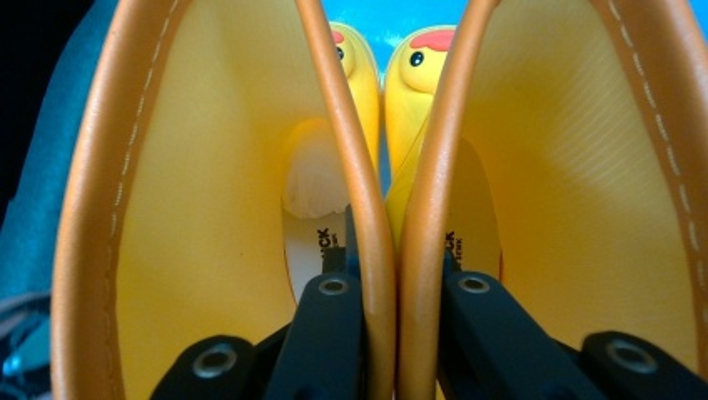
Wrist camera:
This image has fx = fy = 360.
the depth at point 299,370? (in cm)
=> approx. 5.3 cm
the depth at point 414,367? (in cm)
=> approx. 6.7 cm
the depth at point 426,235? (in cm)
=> approx. 6.9 cm
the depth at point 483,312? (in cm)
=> approx. 6.5 cm
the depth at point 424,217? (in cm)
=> approx. 7.0 cm
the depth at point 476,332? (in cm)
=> approx. 6.0 cm
